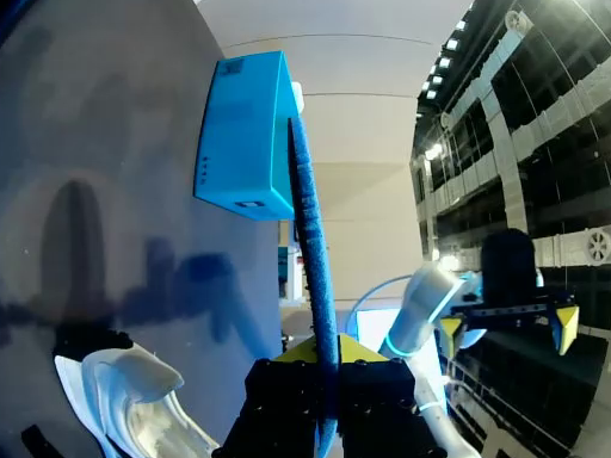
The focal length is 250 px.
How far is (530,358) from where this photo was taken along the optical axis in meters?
2.789

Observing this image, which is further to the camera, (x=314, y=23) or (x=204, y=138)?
(x=314, y=23)

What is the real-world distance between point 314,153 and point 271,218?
2177mm

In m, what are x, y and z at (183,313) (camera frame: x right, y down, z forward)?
(-0.197, 0.129, 0.351)

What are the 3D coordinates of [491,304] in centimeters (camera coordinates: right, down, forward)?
(19.2, 7.9, 20.3)

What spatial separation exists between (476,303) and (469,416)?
7.240 m

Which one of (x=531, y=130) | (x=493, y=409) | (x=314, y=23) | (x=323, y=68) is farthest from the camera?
(x=493, y=409)

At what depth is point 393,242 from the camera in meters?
2.440

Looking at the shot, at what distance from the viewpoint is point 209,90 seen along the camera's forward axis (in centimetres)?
41.7

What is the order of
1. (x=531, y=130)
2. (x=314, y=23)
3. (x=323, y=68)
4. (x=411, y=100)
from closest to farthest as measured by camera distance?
(x=314, y=23)
(x=323, y=68)
(x=411, y=100)
(x=531, y=130)

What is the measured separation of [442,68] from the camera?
4.449 m

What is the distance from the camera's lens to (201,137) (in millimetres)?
411

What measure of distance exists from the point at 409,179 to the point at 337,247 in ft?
3.784

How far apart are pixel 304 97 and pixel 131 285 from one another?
2.502m

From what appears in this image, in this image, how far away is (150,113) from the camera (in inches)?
10.53

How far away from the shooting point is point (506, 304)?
0.189m

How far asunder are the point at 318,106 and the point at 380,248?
5.194 ft

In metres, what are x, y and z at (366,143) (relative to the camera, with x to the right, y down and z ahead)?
(0.648, -0.931, 2.568)

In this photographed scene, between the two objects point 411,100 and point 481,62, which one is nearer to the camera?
point 411,100

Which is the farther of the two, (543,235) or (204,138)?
(543,235)

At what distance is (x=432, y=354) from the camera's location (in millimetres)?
1597

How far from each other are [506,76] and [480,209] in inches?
122.39

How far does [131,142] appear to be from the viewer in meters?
0.240
